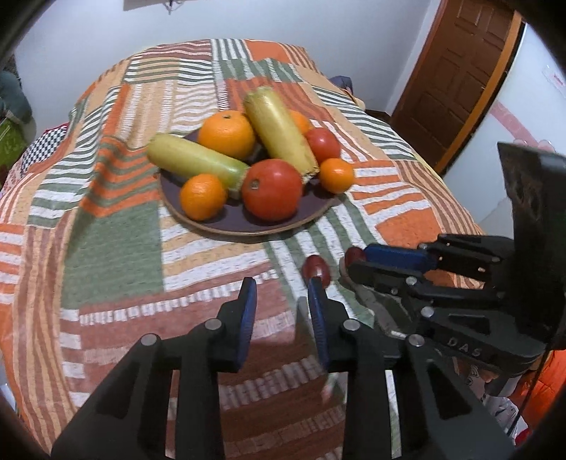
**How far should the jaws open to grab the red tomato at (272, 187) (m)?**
0.046 meters.

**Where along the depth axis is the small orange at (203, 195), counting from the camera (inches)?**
6.1 inches.

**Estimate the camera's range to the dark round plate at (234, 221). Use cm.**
18.0 centimeters.

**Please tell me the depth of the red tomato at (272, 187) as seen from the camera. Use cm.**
15.6 centimeters.

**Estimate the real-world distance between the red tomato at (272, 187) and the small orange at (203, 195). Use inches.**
2.0 inches.

